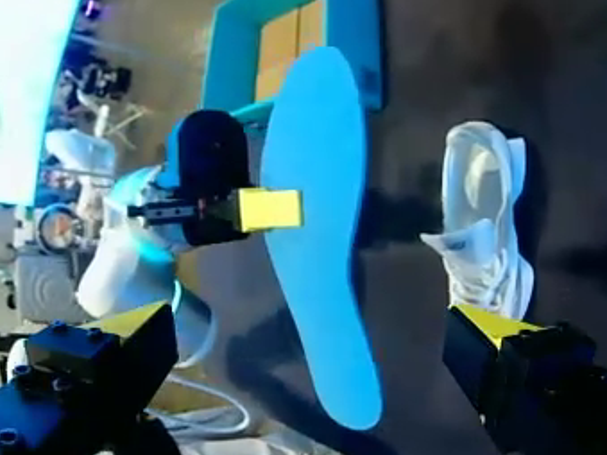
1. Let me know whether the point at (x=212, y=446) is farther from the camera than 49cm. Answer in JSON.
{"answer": true}
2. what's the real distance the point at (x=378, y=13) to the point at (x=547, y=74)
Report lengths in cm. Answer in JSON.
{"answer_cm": 33.2}
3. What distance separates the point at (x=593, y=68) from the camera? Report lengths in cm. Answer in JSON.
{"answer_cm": 34.1}
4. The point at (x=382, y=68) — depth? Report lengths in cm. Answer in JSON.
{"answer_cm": 59.1}
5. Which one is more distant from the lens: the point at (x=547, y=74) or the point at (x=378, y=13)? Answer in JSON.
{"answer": "point at (x=378, y=13)"}
